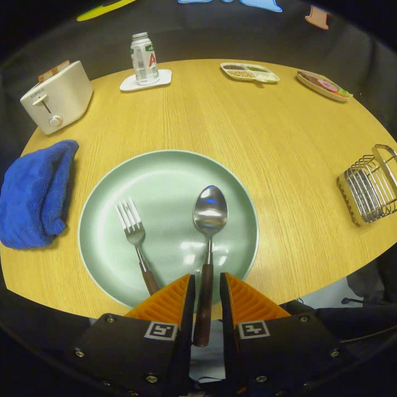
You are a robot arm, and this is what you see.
[request] Under 0.082 metres from the camera, the spoon at x=209, y=231? (yes/no)
[reply] no
[request] From the viewpoint of this shot, is the green plate at x=107, y=221 under 0.1 metres away? (yes/no)
[reply] no
[request] Say the depth of the fork at x=136, y=237. Reply in plain English.
[reply] The image puts the fork at x=136, y=237 at a depth of 0.181 metres.
[request] What is the distance between the spoon at x=209, y=231 and the wooden table at x=238, y=121, measured point to point? Reply in plain English.
[reply] The distance of the spoon at x=209, y=231 from the wooden table at x=238, y=121 is about 0.223 metres.
